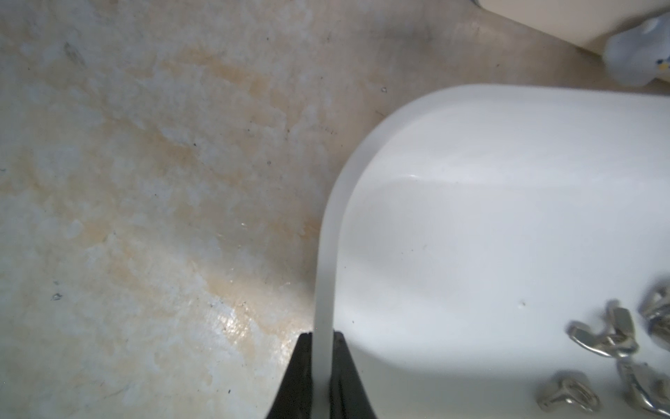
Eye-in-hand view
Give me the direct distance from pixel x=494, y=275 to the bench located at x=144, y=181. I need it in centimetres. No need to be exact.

I get 21 centimetres.

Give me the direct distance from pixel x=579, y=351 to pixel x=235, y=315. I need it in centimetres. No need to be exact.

I get 21 centimetres.

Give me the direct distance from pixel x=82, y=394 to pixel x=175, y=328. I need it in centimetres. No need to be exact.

I get 6 centimetres.

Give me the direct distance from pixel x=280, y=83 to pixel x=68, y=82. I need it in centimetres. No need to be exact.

I get 12 centimetres.

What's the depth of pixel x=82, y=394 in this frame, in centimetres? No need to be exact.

Roughly 13 centimetres from the viewpoint.

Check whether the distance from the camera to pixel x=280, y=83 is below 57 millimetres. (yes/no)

no

